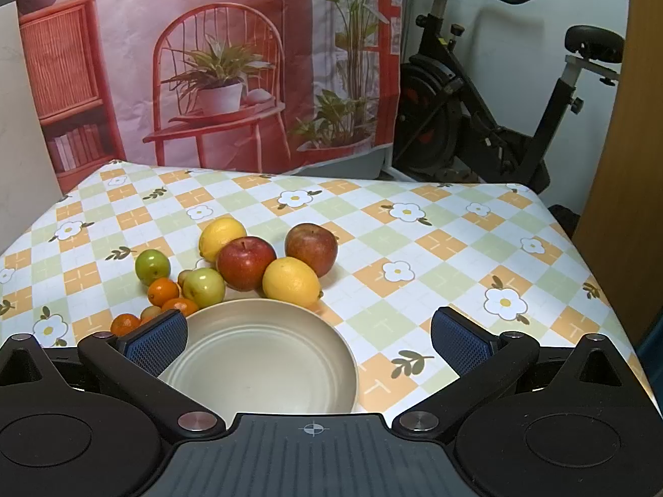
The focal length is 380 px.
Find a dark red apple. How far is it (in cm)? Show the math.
Pixel: (308, 242)
Opposite edges: (290, 231), (334, 260)
Apparent size = √((334 − 290)² + (260 − 231)²) = 53 px
True size ≈ 6.1 cm
Distance = focal length × true size ÷ apparent size = 380 × 6.1 ÷ 53 = 43.7 cm
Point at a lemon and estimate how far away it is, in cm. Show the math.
Pixel: (288, 280)
Opposite edges: (264, 273), (320, 288)
Apparent size = √((320 − 264)² + (288 − 273)²) = 58 px
True size ≈ 6.0 cm
Distance = focal length × true size ÷ apparent size = 380 × 6.0 ÷ 58 = 39.3 cm
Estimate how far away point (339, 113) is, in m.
1.299
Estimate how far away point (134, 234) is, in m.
0.532
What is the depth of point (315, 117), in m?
1.258
